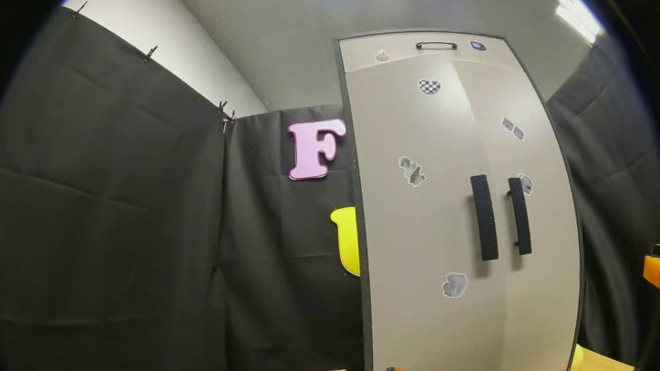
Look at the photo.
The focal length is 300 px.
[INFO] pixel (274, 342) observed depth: 113.9 centimetres
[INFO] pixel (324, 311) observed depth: 116.6 centimetres
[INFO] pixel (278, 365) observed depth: 109.7 centimetres
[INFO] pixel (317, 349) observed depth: 110.8 centimetres
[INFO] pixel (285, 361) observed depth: 110.1 centimetres
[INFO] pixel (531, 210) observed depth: 50.0 centimetres
